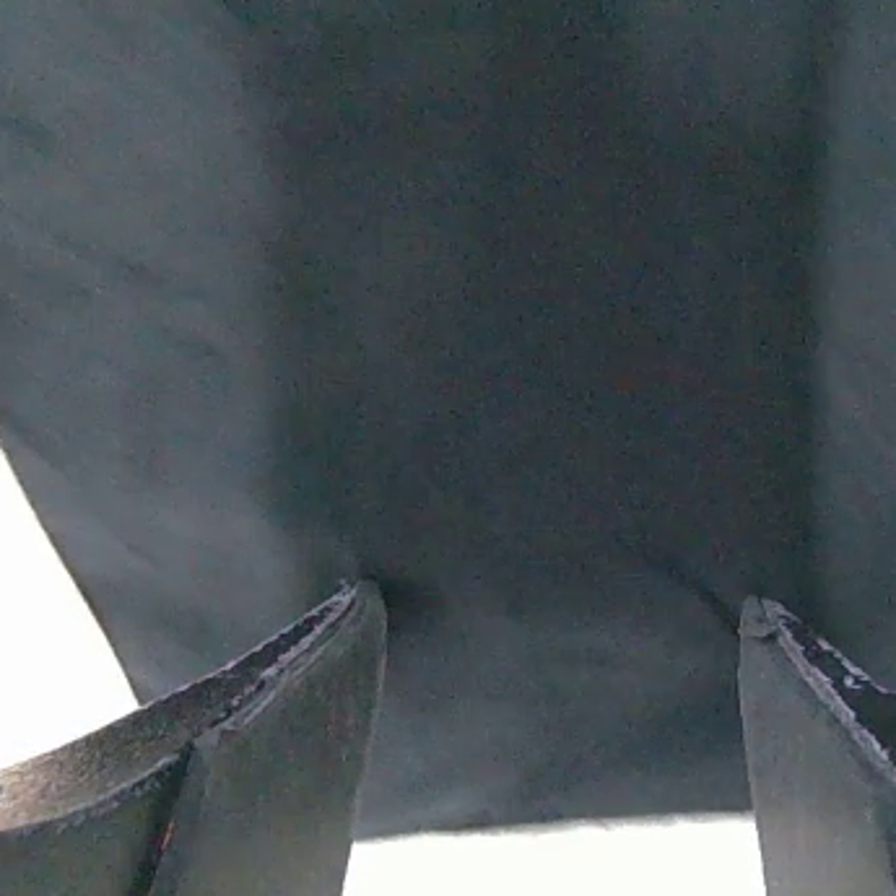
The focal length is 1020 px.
Prompt: How much approach distance remains between the fingertips and the black fabric at pixel [585, 255]?
a: 2.0 inches b: 3.2 inches c: 0.8 inches d: 1.3 inches
Response: c

Prompt: Does the hand's line of travel pass the black fabric at pixel [585, 255] at a distance of 1 inch or less?
a: No b: Yes
Response: a

